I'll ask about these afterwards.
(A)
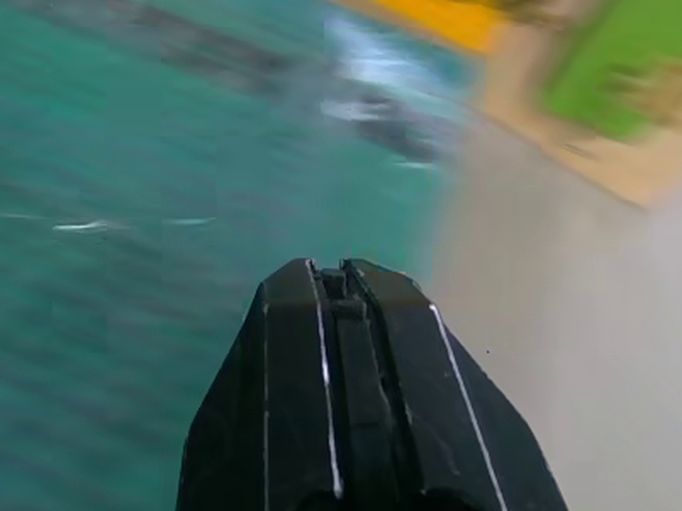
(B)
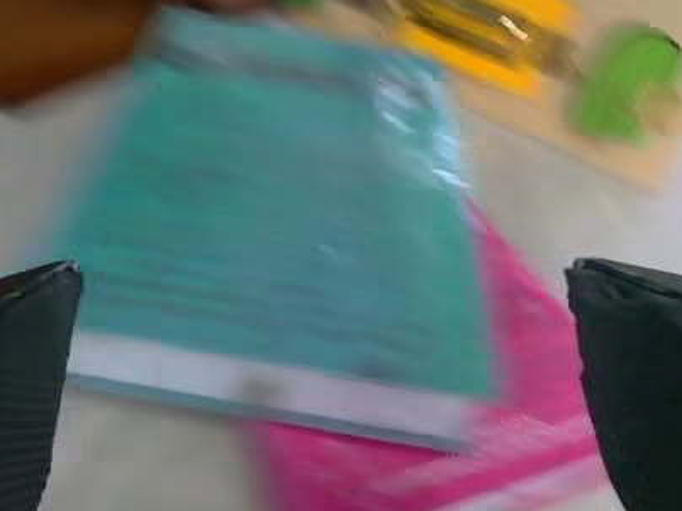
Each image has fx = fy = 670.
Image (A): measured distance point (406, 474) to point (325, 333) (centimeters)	1.7
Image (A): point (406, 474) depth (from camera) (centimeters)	6.1
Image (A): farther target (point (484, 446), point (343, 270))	point (343, 270)
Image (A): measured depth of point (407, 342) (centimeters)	7.2
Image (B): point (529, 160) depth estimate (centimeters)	41.4
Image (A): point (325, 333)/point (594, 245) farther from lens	point (594, 245)
